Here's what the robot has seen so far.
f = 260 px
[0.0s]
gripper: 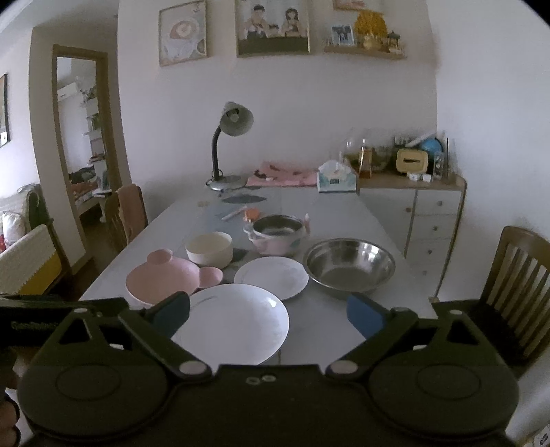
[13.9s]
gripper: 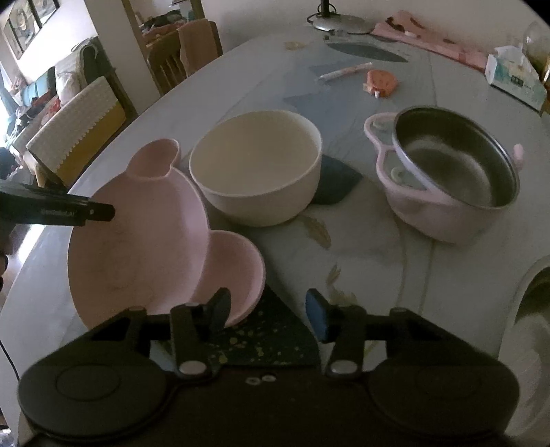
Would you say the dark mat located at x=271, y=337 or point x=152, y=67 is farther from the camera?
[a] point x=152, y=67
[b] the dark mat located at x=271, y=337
a
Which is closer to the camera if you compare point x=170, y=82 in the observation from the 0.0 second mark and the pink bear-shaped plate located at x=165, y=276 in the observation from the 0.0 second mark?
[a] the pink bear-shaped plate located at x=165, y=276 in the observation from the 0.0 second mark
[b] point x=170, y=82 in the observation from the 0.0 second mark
a
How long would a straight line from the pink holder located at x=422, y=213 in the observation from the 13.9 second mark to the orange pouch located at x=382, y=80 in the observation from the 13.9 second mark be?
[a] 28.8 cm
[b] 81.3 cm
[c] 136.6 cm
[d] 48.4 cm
a
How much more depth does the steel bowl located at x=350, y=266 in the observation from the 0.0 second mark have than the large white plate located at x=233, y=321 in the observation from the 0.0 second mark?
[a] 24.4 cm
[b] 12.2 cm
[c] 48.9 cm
b
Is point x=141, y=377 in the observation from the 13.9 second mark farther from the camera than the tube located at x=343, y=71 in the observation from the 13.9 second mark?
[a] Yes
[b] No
b
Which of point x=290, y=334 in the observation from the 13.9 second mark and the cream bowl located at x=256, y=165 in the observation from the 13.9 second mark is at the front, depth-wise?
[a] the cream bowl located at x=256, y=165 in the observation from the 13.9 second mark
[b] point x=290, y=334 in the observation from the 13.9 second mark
b
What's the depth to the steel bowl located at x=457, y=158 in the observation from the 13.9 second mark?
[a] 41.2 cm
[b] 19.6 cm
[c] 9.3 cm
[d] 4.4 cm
b
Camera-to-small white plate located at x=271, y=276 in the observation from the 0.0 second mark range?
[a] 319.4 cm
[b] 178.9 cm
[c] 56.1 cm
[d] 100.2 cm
c
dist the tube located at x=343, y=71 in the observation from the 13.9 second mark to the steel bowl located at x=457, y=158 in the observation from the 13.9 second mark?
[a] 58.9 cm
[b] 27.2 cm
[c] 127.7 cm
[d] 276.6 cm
b
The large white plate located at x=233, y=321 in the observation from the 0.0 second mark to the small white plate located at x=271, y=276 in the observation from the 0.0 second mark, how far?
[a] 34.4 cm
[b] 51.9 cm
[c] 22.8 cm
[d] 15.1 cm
d
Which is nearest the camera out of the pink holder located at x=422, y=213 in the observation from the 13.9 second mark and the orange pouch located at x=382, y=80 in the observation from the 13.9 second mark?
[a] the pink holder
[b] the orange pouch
a
